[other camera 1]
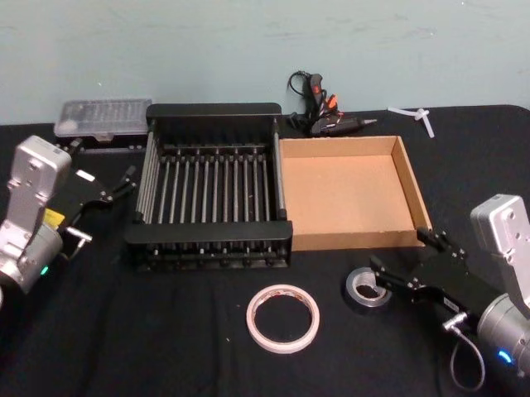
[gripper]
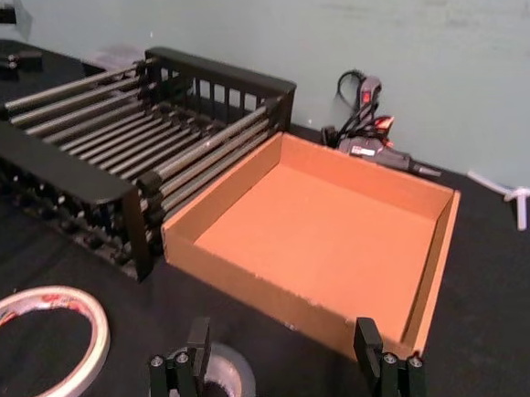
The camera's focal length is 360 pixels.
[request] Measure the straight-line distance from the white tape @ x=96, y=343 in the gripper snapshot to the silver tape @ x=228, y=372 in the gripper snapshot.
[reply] 3.5 inches
